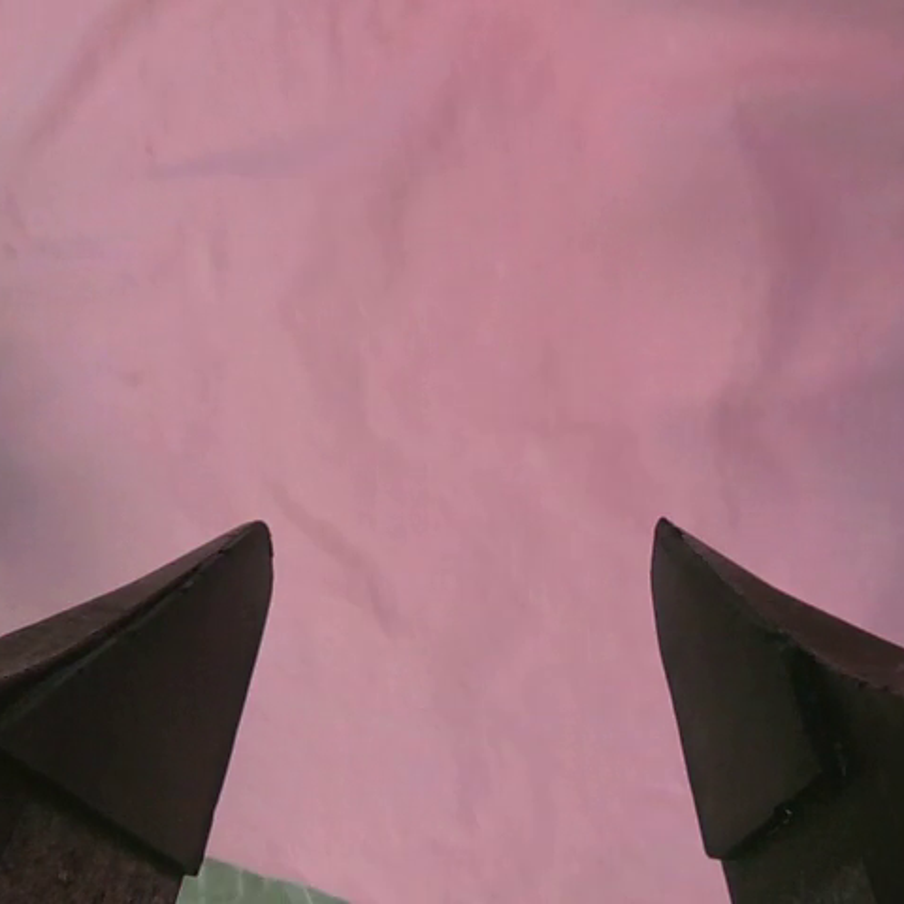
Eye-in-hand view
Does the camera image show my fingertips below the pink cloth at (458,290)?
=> Yes.
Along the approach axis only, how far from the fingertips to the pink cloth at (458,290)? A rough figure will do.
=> 135 mm.
